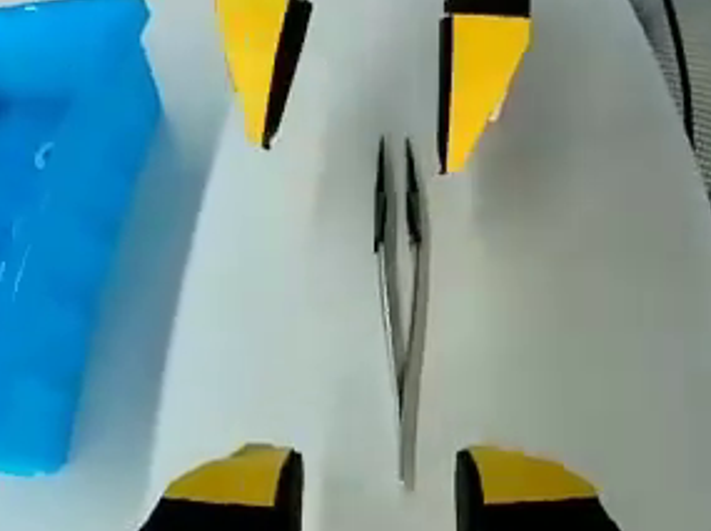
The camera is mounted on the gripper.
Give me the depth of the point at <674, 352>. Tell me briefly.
Looking through the camera, the point at <674, 352> is about 6.3 inches away.
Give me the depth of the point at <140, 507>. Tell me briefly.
Looking through the camera, the point at <140, 507> is about 5.4 inches away.
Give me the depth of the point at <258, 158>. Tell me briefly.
Looking through the camera, the point at <258, 158> is about 7.6 inches away.
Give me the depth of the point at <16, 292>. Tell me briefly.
Looking through the camera, the point at <16, 292> is about 4.5 inches away.
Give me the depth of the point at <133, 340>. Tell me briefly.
Looking through the camera, the point at <133, 340> is about 6.3 inches away.
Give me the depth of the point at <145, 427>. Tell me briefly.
Looking through the camera, the point at <145, 427> is about 5.8 inches away.
